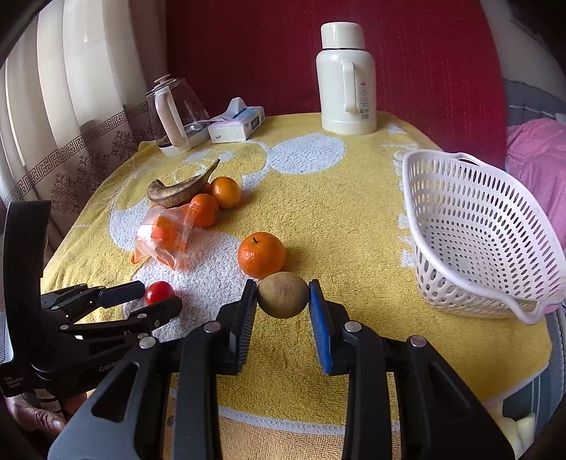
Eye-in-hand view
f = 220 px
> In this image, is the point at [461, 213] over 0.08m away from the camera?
yes
